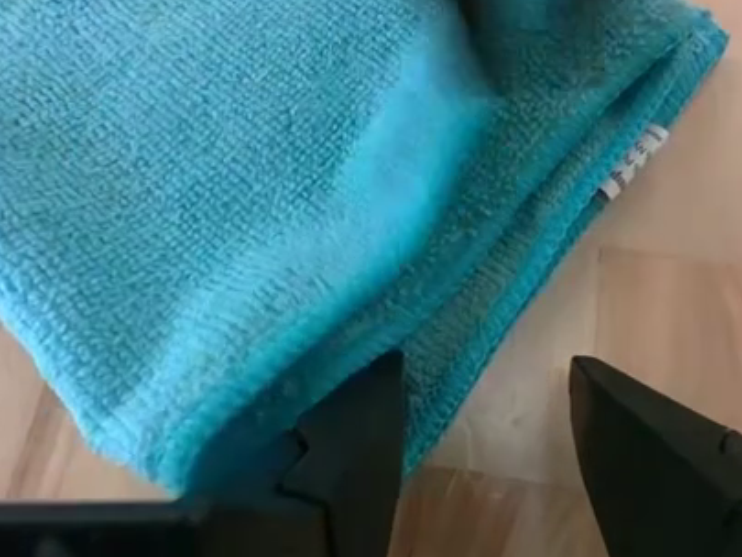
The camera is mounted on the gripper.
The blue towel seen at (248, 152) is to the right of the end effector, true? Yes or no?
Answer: No.
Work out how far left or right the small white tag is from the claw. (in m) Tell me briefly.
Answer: It comes to 0.035 m to the right.
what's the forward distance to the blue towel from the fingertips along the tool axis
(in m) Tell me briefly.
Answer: About 0.014 m, forward only.
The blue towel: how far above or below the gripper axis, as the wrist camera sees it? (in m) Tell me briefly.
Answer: That's 0.039 m up, gripper frame.
